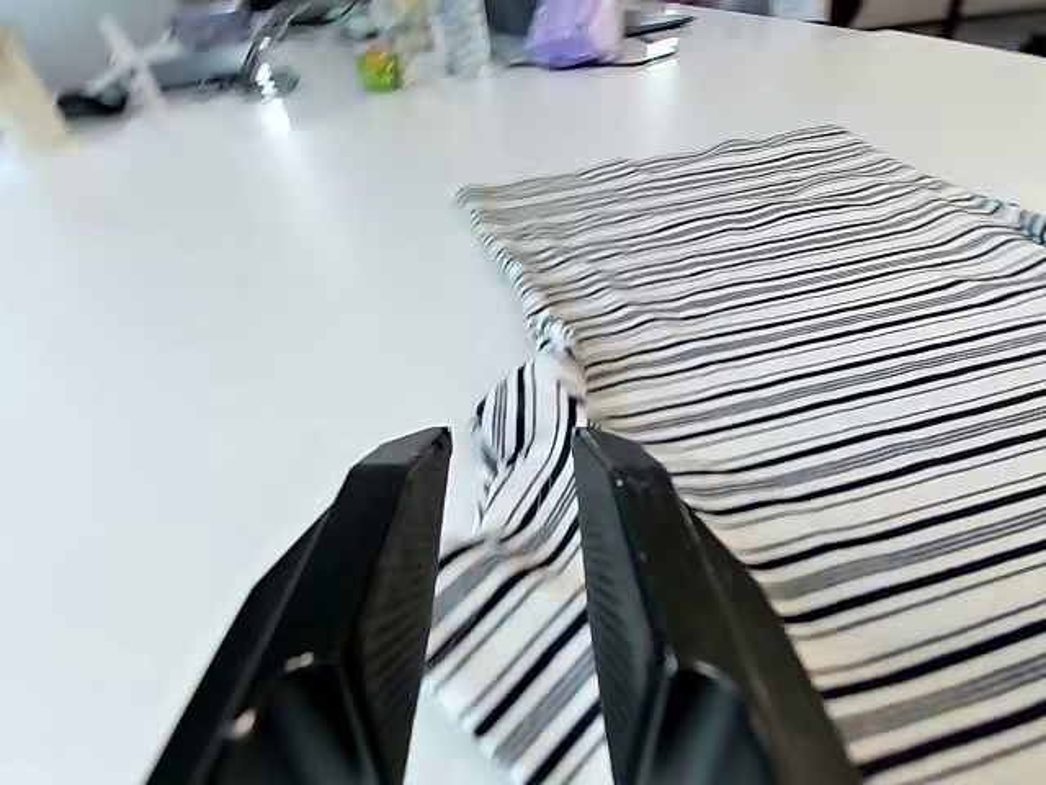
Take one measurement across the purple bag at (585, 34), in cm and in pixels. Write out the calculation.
Actual size ~ 12.7 cm
Endpoints: (528, 34), (621, 34)
Apparent size = 621 - 528 = 93 px
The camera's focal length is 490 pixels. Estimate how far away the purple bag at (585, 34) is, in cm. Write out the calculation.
Distance from the camera = focal length * actual size / apparent size = 490 * 12.7 / 93 = 66.9 cm
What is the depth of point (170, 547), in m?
0.19
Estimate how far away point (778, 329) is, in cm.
23.6
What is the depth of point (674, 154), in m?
0.42
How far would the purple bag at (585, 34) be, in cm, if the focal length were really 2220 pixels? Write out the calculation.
Distance from the camera = focal length * actual size / apparent size = 2220 * 12.7 / 93 = 303.2 cm
